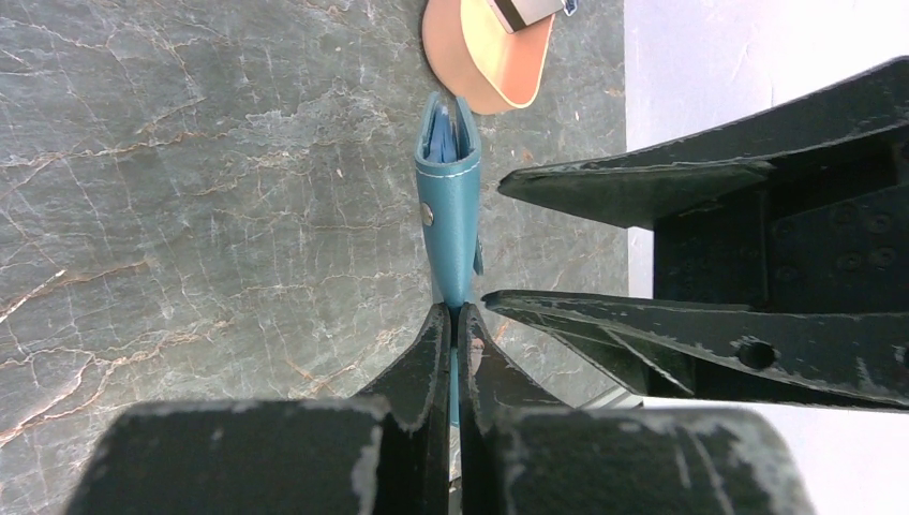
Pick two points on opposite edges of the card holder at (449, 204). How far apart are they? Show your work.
Real span ≈ 1.7 cm
Edges: (421, 204), (480, 204)
Span in the image = 480 − 421 = 59 px
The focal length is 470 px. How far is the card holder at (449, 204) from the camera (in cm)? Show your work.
Depth = focal length × real span / span in the image = 470 × 1.7 / 59 = 13.5 cm
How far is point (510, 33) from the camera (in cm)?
40.3
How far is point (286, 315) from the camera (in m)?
0.25
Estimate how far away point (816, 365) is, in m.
0.12
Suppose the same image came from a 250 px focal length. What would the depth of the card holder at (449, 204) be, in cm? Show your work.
Depth = focal length × real span / span in the image = 250 × 1.7 / 59 = 7.2 cm
